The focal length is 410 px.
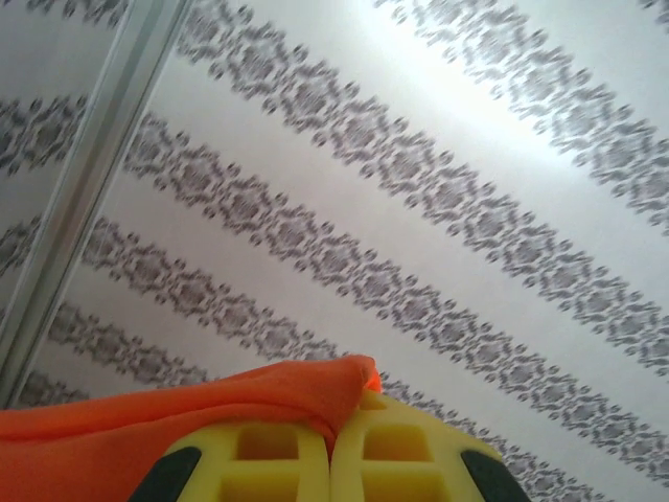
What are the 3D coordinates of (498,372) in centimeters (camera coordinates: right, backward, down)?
(22.6, -54.3, 15.7)

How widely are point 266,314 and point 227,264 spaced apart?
8.1 cm

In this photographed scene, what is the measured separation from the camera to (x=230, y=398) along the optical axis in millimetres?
77

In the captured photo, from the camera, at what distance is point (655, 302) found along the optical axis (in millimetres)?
494

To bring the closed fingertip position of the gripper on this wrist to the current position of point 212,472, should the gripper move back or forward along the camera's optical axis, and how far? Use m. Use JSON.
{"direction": "back", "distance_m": 0.036}

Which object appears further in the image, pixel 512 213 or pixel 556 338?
pixel 556 338

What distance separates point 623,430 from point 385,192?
497 mm

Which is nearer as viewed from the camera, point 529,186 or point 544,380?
point 529,186

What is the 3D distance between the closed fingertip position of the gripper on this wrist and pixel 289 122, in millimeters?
365

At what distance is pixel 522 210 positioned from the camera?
45.0 centimetres

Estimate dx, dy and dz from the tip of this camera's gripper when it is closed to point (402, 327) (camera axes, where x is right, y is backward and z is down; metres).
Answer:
(0.094, -0.423, 0.058)

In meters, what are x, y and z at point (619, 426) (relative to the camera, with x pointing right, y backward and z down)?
(0.413, -0.575, 0.243)

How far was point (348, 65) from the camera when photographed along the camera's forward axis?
392 mm

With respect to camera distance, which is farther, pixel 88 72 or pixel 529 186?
pixel 529 186

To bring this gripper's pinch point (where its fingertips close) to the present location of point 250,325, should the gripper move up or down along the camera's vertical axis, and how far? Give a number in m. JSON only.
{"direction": "down", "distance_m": 0.056}

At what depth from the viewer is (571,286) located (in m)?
0.487

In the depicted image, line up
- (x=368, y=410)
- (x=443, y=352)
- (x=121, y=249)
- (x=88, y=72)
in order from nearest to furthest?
(x=368, y=410) < (x=88, y=72) < (x=121, y=249) < (x=443, y=352)

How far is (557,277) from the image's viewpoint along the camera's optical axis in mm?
483

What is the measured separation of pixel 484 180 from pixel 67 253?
473 millimetres

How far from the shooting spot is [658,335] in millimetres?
513

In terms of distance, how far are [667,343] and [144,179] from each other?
2.177 feet

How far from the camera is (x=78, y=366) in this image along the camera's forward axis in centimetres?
55.2

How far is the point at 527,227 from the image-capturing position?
1.503 feet

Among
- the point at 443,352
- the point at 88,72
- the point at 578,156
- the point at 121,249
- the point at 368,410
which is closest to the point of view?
the point at 368,410

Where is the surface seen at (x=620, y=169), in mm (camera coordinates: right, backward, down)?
(309, -430, -89)

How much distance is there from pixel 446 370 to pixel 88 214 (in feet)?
1.559

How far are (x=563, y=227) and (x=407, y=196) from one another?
7.17 inches
